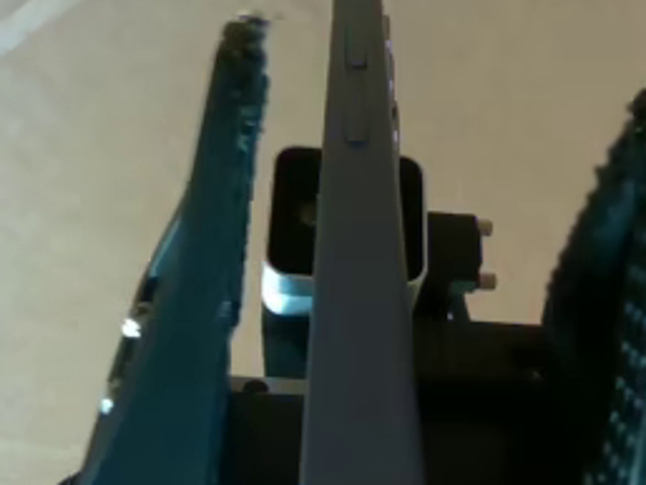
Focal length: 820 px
Prompt: how far between the surface at [64, 229] and the surface at [325, 33]
Round it. Reply in plain English.
Response: They're about 21 centimetres apart.

Prompt: how far between the surface at [157, 478] and the surface at [561, 320]
Round it. Reply in plain English.
Response: They're about 9 centimetres apart.

Prompt: how far between the surface at [13, 290] and the surface at [438, 23]
Round it. Reply in plain English.
Response: They're about 33 centimetres apart.

Prompt: Which is farther from the spot the photo was taken from, the surface at [157, 478] or the surface at [325, 33]? Reply in plain English.
Response: The surface at [325, 33] is more distant.

Prompt: Which one's further back, the surface at [438, 23] or the surface at [561, 320]? Reply in plain English.
Response: The surface at [438, 23] is the more distant one.

